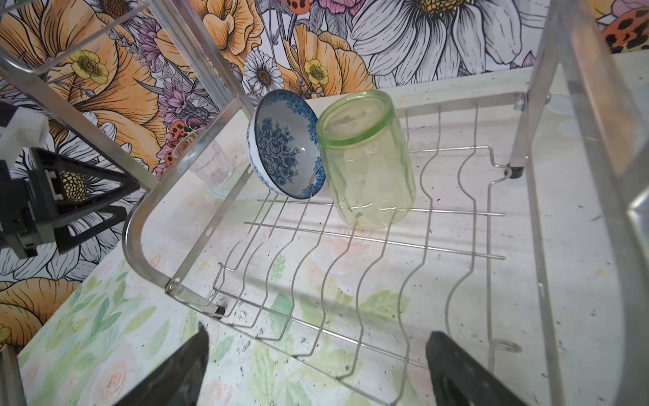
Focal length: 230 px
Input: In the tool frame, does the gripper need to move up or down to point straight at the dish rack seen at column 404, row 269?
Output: down
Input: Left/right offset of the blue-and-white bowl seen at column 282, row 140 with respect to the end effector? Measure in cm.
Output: left 4.4 cm
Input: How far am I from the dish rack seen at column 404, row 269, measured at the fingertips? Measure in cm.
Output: ~17.2 cm
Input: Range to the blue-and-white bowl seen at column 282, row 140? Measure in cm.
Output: ~30.9 cm
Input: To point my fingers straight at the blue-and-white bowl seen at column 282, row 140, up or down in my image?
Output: up
